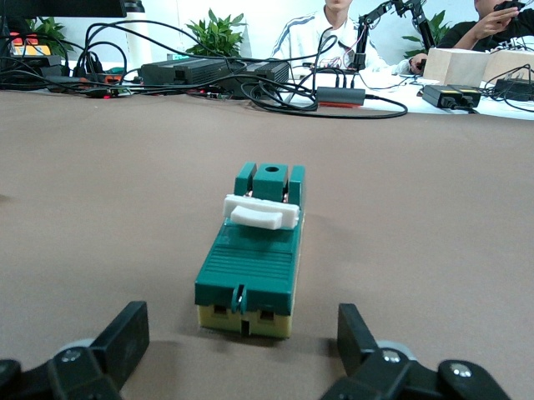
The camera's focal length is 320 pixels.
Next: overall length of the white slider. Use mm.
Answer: 39 mm
